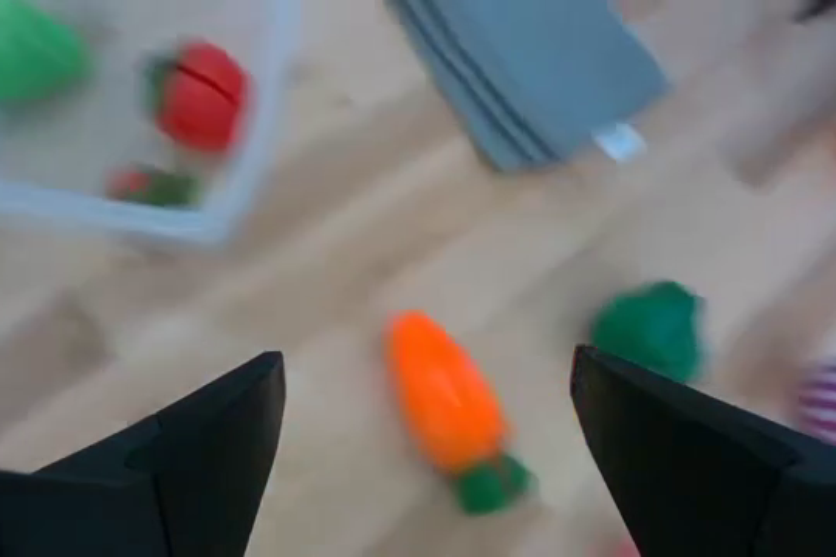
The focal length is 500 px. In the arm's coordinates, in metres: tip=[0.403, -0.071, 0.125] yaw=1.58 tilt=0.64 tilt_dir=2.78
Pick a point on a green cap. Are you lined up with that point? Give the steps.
Green cap: at (489, 486)
Going straight down, the gripper lands at: (330, 390)
Gap right in the image ≈ 0.061 m
Gap up in the image ≈ -0.040 m
Image right, in the arm's axes = (cos(yaw), sin(yaw)) = (cos(1.58), sin(1.58)) = (-0.009, 1.000)
Image up, in the arm's axes = (-sin(yaw), cos(yaw)) = (-1.000, -0.009)
Move = gap right * image right + gap up * image up = 0.061 * (-0.009, 1.000) + (-0.040) * (-1.000, -0.009) = (0.039, 0.061) m
New position = tip + move = (0.403, -0.071) + (0.039, 0.061) = (0.442, -0.010) m
Distance to move = sqrt(0.039^2 + 0.061^2) = 0.072 m
Lined up (within 0.02 m)? 0.072 >= 0.02, so no
